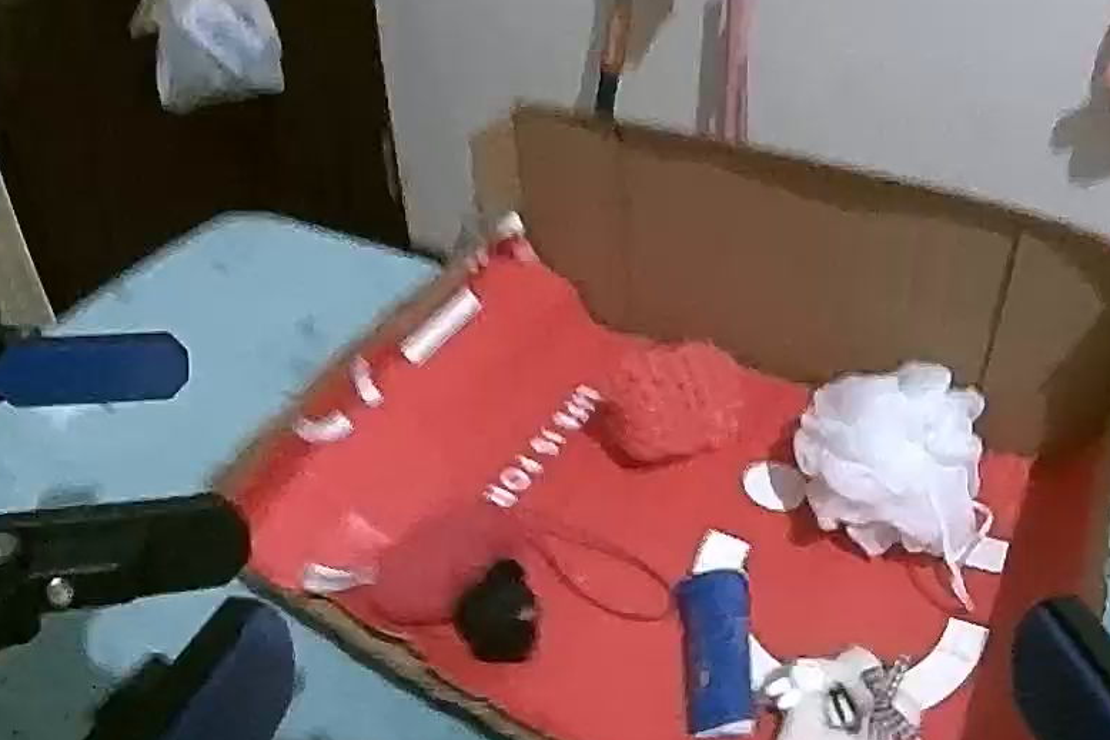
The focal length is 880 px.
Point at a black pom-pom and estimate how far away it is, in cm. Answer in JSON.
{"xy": [500, 606], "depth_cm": 33.8}
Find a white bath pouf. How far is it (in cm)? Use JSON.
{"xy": [896, 456], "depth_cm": 37.4}
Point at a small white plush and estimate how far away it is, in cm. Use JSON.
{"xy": [839, 715], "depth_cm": 31.8}
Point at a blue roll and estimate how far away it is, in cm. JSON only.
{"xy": [715, 649], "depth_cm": 34.0}
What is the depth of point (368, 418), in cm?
43.1
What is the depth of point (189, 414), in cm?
48.5
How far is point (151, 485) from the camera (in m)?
0.437
